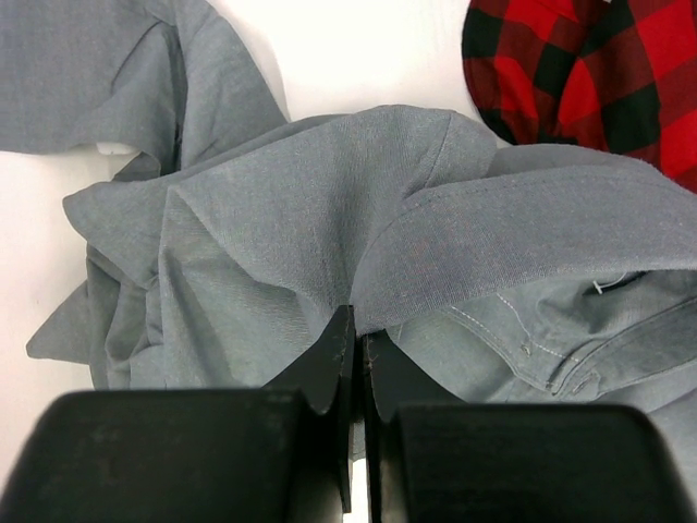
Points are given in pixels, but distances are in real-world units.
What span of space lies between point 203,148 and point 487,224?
203mm

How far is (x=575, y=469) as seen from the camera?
0.030m

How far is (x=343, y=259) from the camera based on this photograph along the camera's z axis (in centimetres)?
17.8

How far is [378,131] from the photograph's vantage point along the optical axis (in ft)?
0.594

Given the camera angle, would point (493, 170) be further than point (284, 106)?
No

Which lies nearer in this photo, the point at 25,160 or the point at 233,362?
the point at 233,362

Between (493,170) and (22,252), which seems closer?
(493,170)

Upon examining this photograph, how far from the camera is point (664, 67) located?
286 millimetres

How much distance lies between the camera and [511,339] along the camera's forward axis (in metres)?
0.213

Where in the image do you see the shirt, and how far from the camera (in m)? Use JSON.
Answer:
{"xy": [326, 219], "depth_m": 0.182}

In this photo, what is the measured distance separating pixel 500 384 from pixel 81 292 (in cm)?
26.2

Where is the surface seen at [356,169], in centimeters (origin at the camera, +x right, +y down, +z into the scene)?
(0.1, -4.0, 18.3)

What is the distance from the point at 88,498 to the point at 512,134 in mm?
332

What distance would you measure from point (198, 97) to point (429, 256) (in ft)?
0.690

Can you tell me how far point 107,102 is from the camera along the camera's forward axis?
267mm

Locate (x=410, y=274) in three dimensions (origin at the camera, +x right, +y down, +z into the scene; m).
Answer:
(0.017, 0.003, 0.128)

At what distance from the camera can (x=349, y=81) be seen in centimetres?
31.2

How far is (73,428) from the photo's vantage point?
0.108ft
